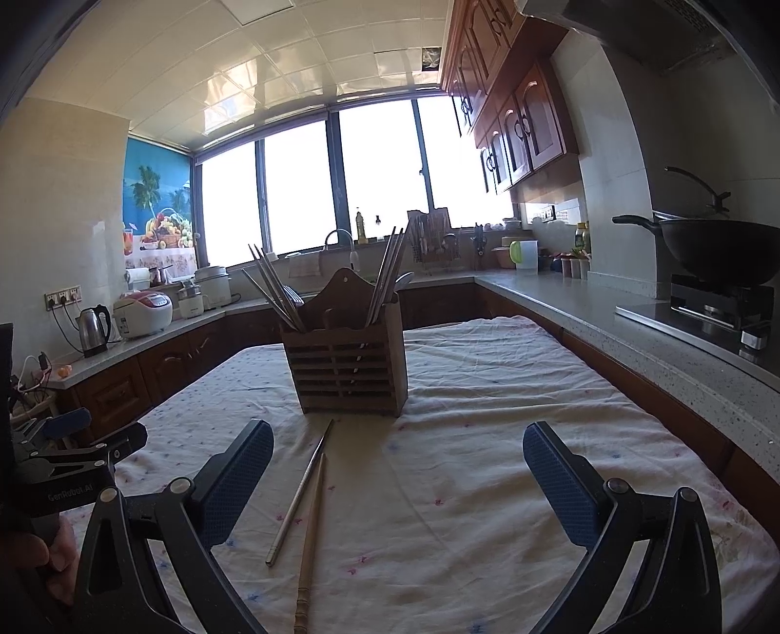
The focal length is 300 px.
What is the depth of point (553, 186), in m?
1.302
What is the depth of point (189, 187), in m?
1.958
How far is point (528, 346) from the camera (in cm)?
52.3
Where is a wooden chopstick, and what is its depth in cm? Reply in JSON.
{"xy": [307, 560], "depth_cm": 16.2}
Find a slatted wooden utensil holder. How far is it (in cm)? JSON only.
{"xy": [345, 366], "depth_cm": 36.0}
